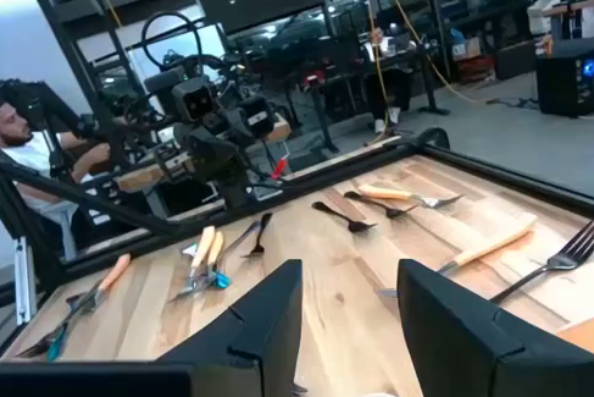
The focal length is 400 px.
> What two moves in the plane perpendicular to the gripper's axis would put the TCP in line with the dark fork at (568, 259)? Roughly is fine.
Right by 20 centimetres, down by 10 centimetres.
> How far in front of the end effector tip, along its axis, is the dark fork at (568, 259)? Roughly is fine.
21 centimetres.
